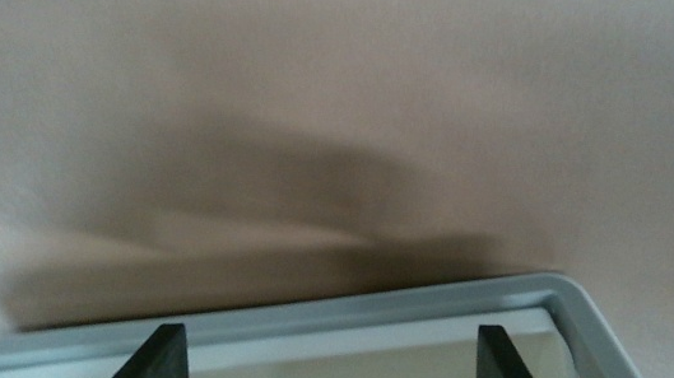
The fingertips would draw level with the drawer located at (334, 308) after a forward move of 0.052 m.
